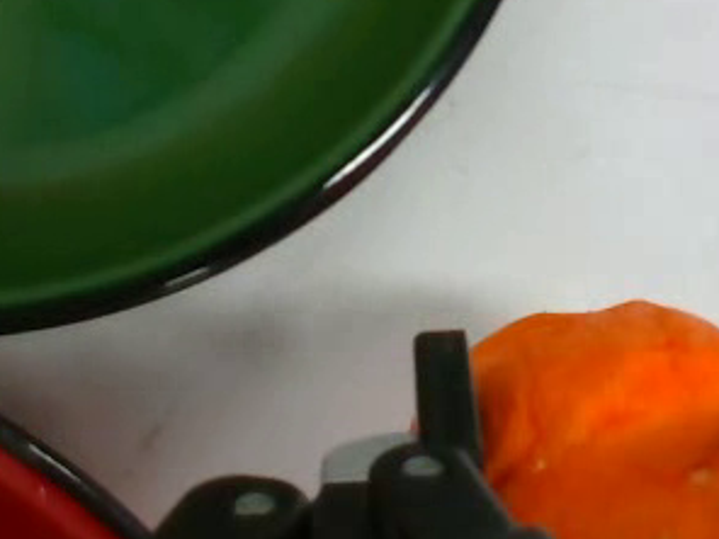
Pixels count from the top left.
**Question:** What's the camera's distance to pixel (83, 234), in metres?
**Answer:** The depth is 0.262 meters.

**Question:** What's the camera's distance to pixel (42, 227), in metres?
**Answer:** The depth is 0.266 meters.

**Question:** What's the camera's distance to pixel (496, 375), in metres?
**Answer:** The depth is 0.189 meters.

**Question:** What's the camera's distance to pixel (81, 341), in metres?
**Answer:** The depth is 0.279 meters.

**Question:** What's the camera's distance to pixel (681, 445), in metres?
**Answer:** The depth is 0.175 meters.

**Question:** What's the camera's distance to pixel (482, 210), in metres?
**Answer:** The depth is 0.286 meters.

